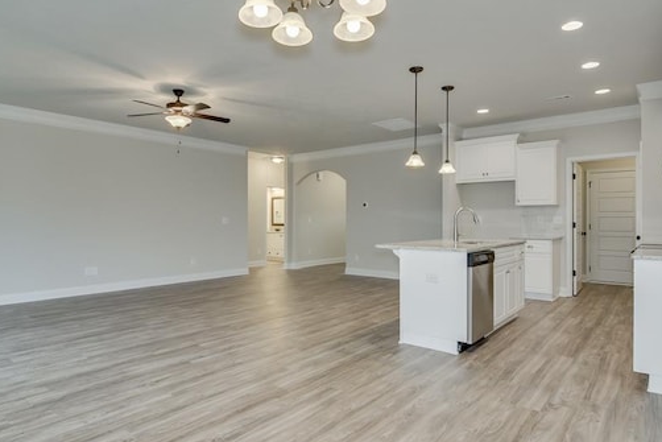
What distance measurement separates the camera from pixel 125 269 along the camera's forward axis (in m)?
7.10

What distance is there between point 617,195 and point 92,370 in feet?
27.1

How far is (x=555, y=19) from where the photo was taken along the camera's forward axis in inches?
122

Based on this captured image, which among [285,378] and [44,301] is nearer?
[285,378]

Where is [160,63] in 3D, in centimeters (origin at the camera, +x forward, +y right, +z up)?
(418, -170, 157)

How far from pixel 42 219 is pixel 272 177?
5.73 meters

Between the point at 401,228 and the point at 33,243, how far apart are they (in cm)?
596

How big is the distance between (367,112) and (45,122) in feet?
15.5

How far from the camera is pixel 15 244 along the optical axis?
6.00m

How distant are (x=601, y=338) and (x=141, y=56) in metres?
5.23

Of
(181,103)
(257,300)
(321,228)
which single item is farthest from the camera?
(321,228)

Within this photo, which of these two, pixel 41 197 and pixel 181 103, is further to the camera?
pixel 41 197

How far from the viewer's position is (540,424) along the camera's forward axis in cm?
234

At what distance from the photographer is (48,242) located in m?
6.28

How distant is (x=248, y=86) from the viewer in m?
4.87

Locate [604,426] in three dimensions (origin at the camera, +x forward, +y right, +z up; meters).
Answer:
(2.29, 1.57, -1.18)

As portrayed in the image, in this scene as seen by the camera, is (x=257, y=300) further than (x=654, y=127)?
Yes

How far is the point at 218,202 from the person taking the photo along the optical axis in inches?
331

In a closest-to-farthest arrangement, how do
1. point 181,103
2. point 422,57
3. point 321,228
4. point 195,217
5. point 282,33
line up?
point 282,33 → point 422,57 → point 181,103 → point 195,217 → point 321,228

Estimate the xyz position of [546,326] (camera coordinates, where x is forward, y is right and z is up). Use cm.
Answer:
(439, 237, -116)

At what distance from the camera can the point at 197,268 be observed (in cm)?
807

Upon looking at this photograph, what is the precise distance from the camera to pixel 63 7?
3.11m

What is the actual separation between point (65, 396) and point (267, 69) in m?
3.31
